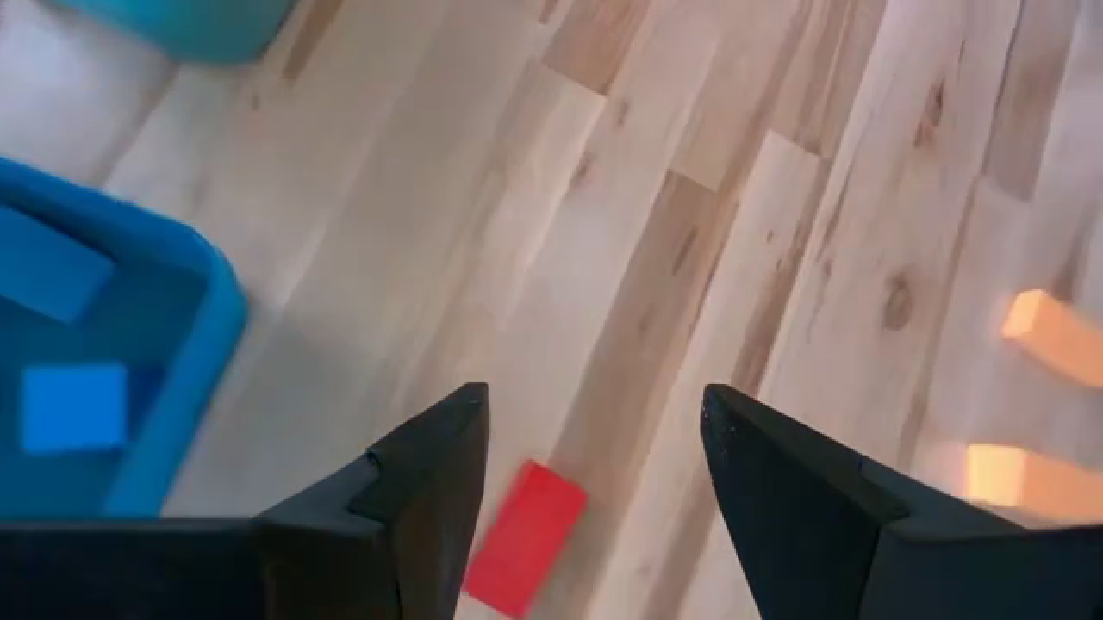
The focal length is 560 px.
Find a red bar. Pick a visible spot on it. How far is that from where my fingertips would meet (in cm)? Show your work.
Where the fingertips would meet: at (607, 412), depth ~ 11.0 cm
Red bar: at (524, 560), depth ~ 23.6 cm
Forward = object depth - fingertip depth = 23.6 - 11.0 = 12.6 cm
Right of the fingertips ~ -2.3 cm
Down from the fingertips ~ 8.5 cm
Straight-line distance = sqrt(forward**2 + right**2 + down**2) = sqrt(12.6**2 + (-2.3)**2 + 8.5**2) = 15.4 cm
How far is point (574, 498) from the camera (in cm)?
24.3
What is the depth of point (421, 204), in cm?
25.9
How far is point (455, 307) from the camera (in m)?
0.26
